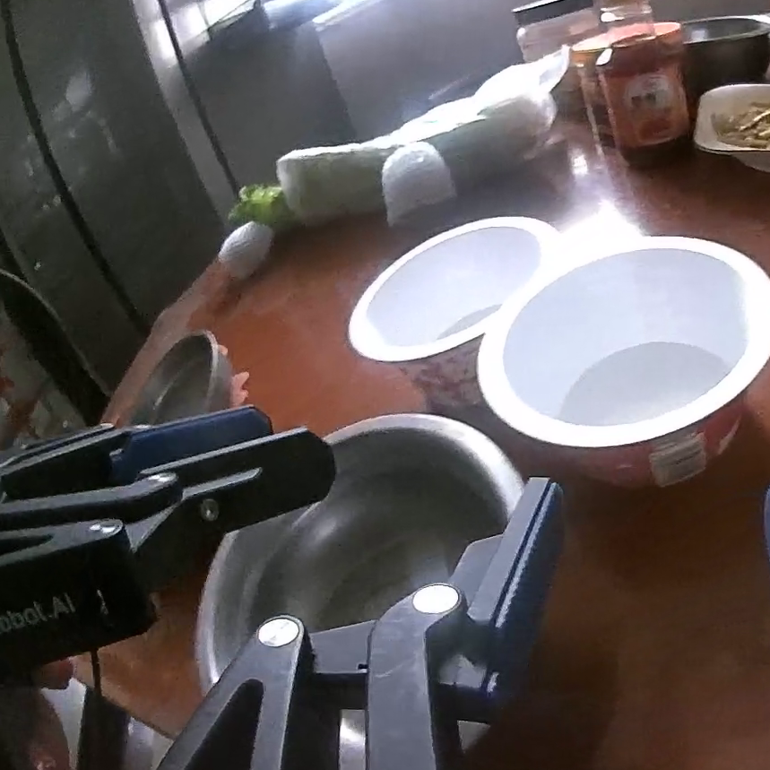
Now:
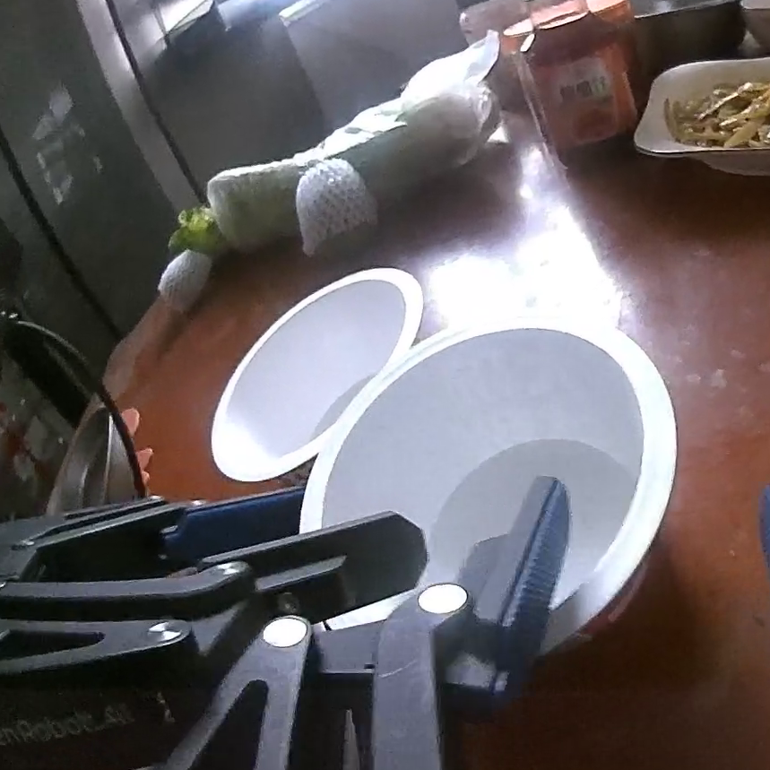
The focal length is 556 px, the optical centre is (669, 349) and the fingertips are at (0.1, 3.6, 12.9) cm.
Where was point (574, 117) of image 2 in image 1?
[641, 122]
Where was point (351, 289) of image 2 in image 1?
[473, 234]
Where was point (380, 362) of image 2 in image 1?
[518, 284]
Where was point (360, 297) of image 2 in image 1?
[483, 240]
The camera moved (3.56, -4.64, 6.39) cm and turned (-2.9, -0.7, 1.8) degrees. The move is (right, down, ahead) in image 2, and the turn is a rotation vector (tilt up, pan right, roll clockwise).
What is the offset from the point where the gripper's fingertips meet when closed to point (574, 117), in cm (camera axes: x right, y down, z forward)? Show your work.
Same point in image 1: (641, 122)
Lens distortion: too large to triangulate
Depth ≈ 31.8 cm
Right of the camera ≈ -5.9 cm
Down from the camera ≈ -14.3 cm
Offset = (right, down, depth) − fingertips = (-5.9, -14.3, 31.8) − (0.1, 3.6, 12.9) = (-6.0, -17.9, 18.9) cm
Is that point where the fingertips would close? no
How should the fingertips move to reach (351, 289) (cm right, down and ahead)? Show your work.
Same point in image 1: (473, 234)
Lens distortion: too large to triangulate
Depth ≈ 21.4 cm
Right of the camera ≈ -13.9 cm
Down from the camera ≈ -2.7 cm
Offset = (right, down, depth) − fingertips = (-13.9, -2.7, 21.4) − (0.1, 3.6, 12.9) = (-14.0, -6.3, 8.5) cm
Is that point where the fingertips would close? no
